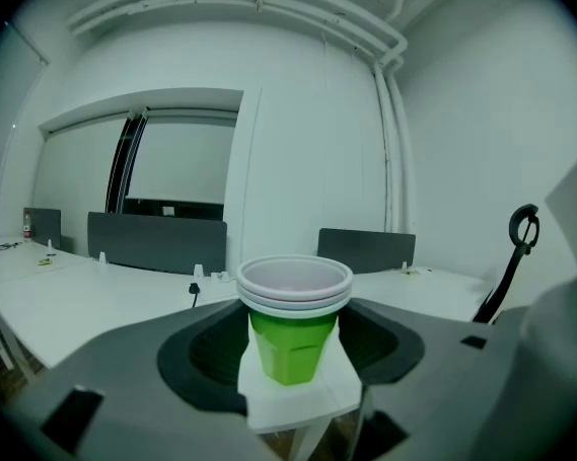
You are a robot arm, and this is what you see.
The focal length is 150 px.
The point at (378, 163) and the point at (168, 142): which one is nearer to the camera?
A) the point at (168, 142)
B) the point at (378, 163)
A) the point at (168, 142)
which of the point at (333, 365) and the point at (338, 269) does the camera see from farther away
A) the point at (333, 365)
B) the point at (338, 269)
A) the point at (333, 365)
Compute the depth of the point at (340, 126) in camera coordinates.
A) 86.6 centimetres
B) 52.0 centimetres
A) 86.6 centimetres
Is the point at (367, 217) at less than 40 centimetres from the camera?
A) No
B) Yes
A) No
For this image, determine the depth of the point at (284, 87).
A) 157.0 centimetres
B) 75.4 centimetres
B) 75.4 centimetres
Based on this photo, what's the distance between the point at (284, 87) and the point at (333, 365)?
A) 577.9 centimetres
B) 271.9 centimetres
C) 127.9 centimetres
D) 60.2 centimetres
C) 127.9 centimetres
